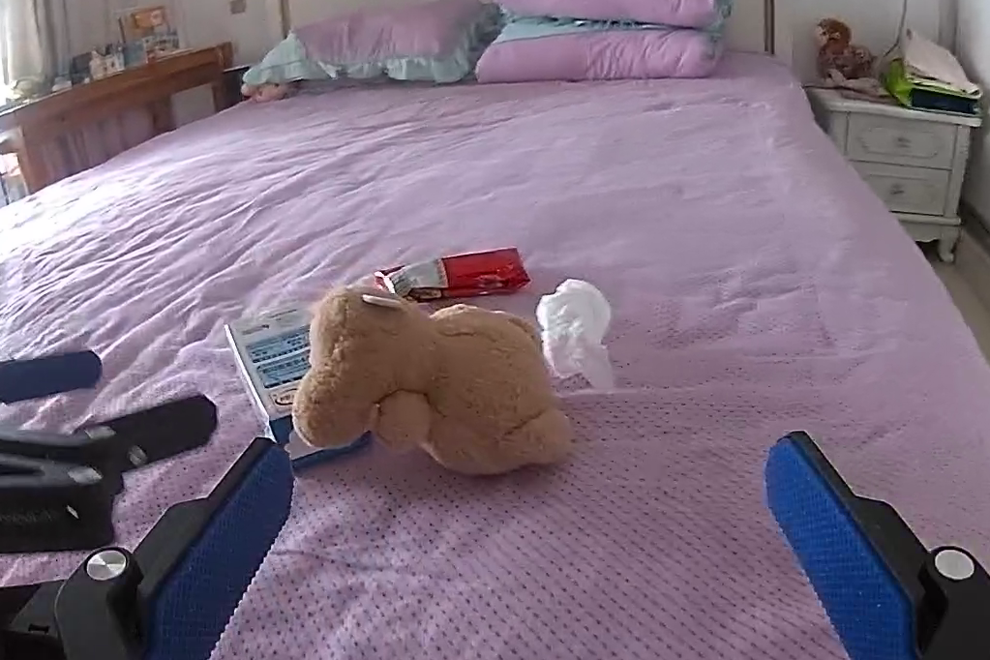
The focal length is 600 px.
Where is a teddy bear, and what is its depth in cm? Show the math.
Location: (456, 382)
Edges: (310, 361), (557, 405)
Size in the image = sqrt((557 - 310)**2 + (405 - 361)**2) = 251 px
Actual size ~ 11.0 cm
Distance = focal length * actual size / size in the image = 600 * 11.0 / 251 = 26.3 cm
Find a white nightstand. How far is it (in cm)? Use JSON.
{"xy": [913, 155], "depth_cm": 138.1}
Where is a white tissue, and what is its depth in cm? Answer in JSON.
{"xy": [574, 316], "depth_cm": 32.6}
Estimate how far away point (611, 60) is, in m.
1.346
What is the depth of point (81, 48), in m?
1.847
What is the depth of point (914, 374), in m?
0.293
